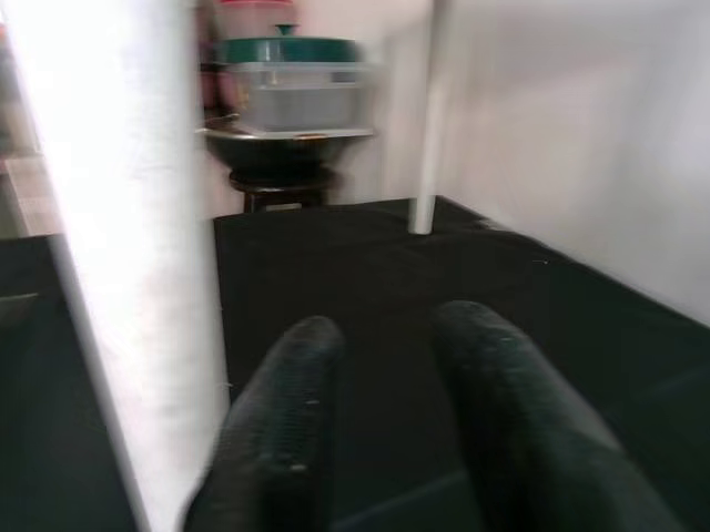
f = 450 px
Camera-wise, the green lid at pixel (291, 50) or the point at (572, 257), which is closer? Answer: the point at (572, 257)
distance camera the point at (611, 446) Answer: 59mm
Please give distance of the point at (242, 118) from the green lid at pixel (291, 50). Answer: 167mm
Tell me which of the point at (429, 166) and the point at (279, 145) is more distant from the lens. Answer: the point at (279, 145)
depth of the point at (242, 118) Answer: 927mm
